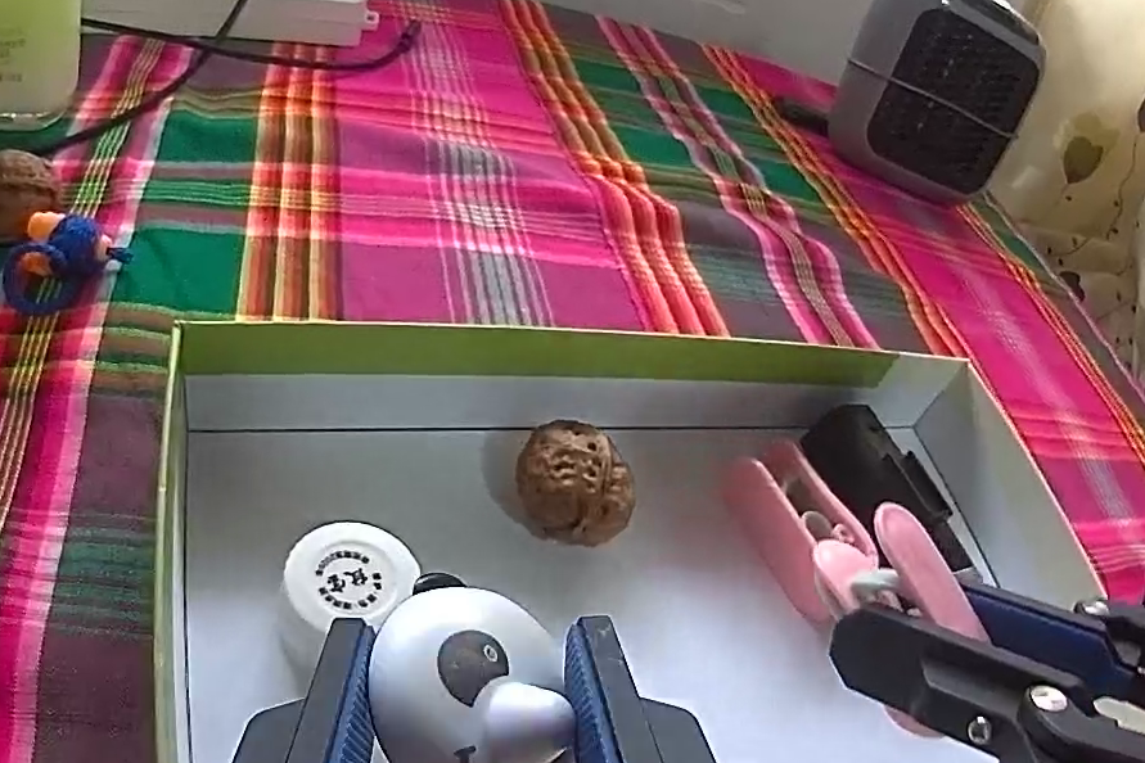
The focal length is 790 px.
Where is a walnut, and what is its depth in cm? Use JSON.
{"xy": [572, 474], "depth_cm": 17.0}
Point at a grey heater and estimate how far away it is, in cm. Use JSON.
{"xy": [943, 68], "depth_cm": 33.9}
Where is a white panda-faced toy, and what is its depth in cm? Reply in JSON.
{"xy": [472, 718], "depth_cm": 10.4}
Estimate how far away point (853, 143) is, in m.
0.386
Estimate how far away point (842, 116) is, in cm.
38.5
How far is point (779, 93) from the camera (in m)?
0.445
